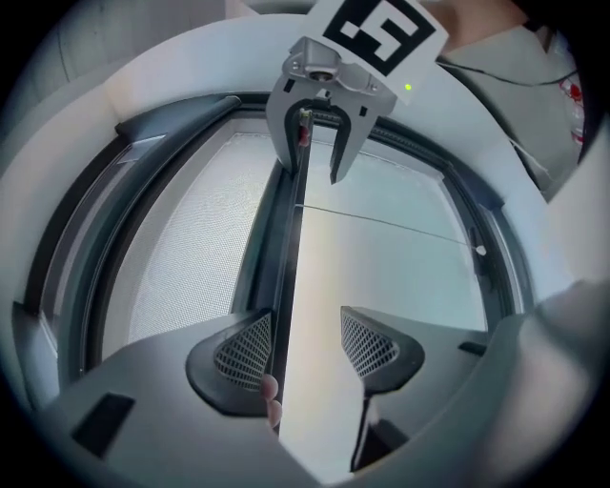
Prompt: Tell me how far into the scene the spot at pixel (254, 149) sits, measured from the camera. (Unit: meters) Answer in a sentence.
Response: Seen from the camera, the spot at pixel (254, 149) lies at a depth of 0.335 meters.

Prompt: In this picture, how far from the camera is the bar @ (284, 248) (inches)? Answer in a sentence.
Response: Along the camera's viewing axis, the bar @ (284, 248) is 5.2 inches out.

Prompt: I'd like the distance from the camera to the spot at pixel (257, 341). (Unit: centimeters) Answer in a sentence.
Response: Looking through the camera, the spot at pixel (257, 341) is about 8.6 centimeters away.

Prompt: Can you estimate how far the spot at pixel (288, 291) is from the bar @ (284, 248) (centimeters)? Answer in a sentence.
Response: The bar @ (284, 248) and the spot at pixel (288, 291) are 3.9 centimeters apart.

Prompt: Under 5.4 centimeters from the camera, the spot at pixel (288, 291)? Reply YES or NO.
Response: NO

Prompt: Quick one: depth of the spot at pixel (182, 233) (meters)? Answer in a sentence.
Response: The spot at pixel (182, 233) lies at roughly 0.201 meters from the camera.

